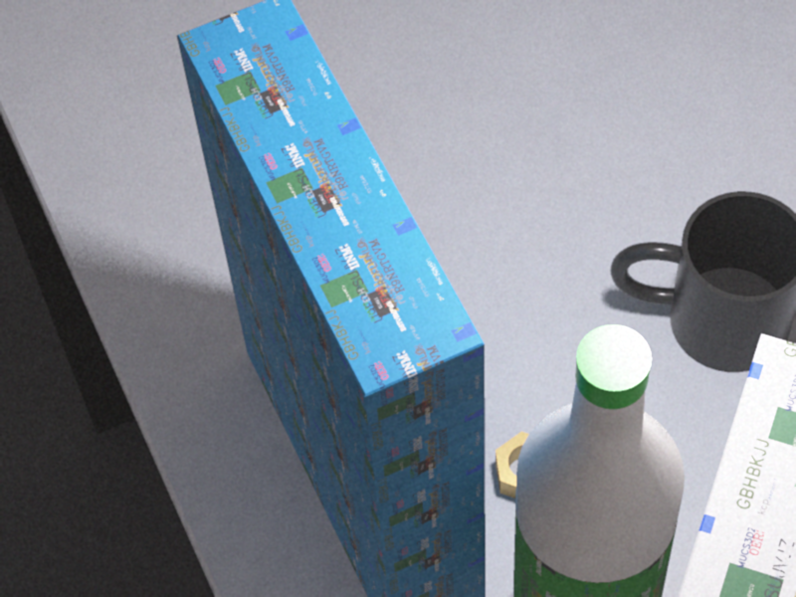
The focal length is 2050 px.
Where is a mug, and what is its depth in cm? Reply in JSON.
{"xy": [733, 262], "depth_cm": 118.2}
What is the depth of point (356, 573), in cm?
110.5
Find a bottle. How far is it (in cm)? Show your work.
Location: (598, 483)
Endpoints: (518, 459), (682, 464)
Apparent size = √((682 - 518)² + (464 - 459)²) = 164 px
Actual size ≈ 7.4 cm
Depth = focal length · actual size / apparent size = 2050 · 7.4 / 164 = 92.5 cm
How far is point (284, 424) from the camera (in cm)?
114.5
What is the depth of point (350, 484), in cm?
97.4
